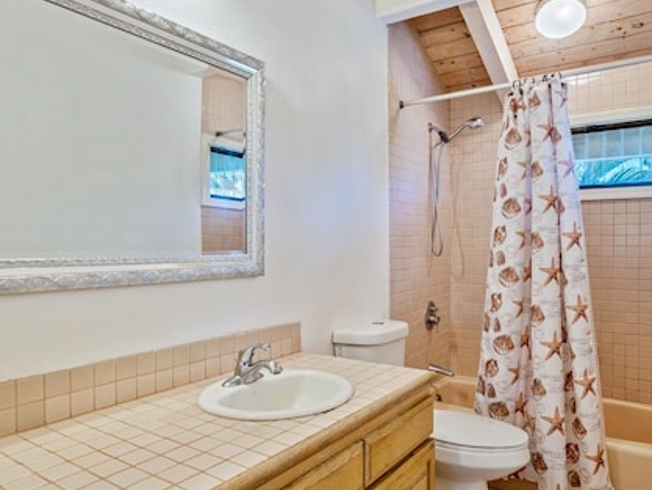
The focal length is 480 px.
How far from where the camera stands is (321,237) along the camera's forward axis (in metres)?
2.05

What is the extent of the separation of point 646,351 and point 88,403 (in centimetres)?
300

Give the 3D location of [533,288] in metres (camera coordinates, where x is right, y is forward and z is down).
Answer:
(0.95, 2.21, 0.20)

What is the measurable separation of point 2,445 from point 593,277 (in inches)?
122

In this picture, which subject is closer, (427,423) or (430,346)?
(427,423)

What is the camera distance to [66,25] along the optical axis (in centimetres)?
117

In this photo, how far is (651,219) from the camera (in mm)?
2838

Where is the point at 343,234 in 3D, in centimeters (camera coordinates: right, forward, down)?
(8, 219, -5)

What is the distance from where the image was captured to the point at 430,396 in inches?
61.7

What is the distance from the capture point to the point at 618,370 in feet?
9.63

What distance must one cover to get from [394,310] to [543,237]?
85 cm

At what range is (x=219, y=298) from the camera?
156 cm

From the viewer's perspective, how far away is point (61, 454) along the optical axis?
0.93 meters

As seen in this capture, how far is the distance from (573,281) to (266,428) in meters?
1.64

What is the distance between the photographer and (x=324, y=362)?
66.4 inches

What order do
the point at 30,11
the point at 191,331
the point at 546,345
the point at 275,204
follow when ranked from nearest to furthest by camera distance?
the point at 30,11
the point at 191,331
the point at 275,204
the point at 546,345

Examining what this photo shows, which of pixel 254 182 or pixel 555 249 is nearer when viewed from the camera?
pixel 254 182

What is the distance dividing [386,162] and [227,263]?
1.31 meters

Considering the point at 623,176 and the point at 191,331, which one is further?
the point at 623,176

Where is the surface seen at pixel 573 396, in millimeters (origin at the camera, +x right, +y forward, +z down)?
(1116, 2200, 687)

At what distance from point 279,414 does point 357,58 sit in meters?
1.80

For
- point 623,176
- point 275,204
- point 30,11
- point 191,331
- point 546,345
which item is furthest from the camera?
point 623,176

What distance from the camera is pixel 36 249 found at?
110 cm
